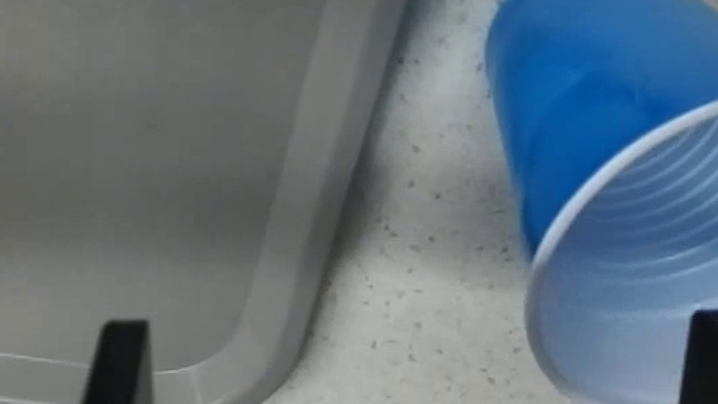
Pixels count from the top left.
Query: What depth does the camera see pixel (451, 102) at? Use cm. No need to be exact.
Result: 33
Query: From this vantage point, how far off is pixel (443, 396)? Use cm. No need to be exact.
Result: 40
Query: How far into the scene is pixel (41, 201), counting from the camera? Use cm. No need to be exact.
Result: 33
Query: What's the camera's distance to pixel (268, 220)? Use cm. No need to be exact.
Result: 34
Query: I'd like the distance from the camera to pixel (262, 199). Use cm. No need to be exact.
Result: 34
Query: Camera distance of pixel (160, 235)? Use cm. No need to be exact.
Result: 34
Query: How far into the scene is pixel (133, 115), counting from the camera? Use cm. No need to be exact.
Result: 31
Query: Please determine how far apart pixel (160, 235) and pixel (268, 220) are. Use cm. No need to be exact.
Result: 4
